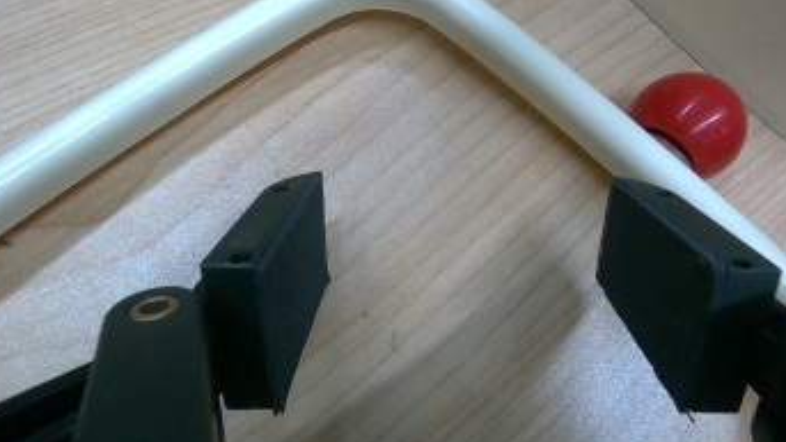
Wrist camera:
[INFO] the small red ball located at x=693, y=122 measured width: 2 centimeters
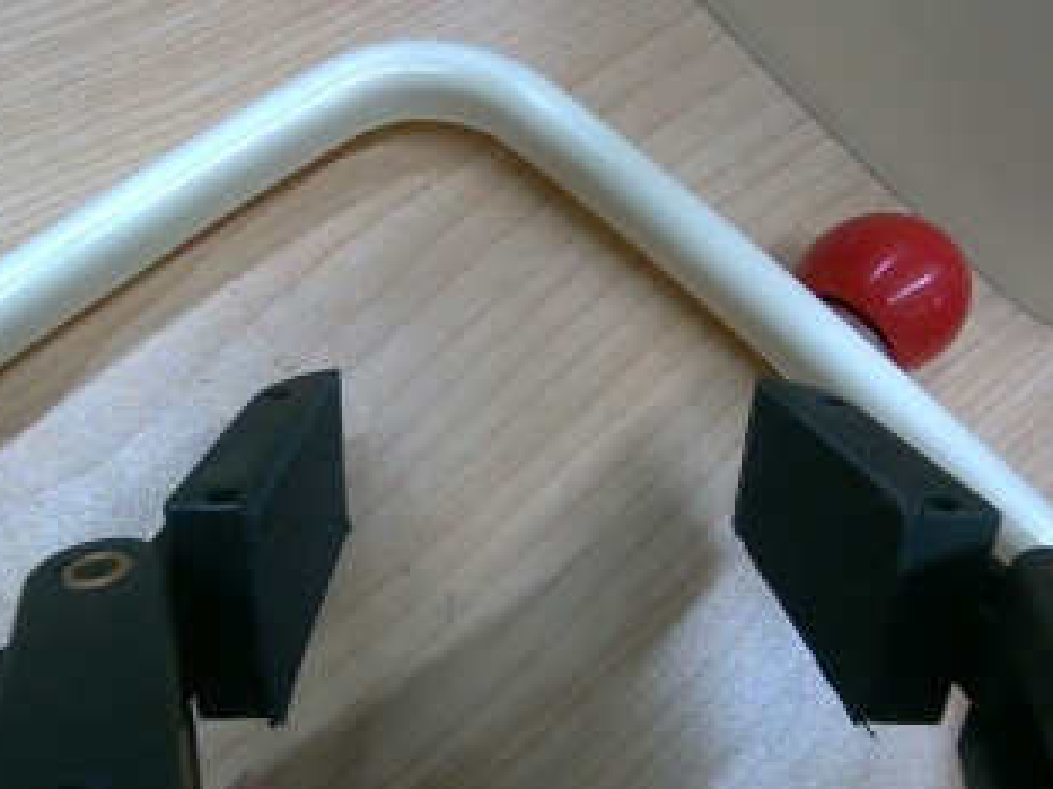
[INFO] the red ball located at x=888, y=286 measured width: 2 centimeters
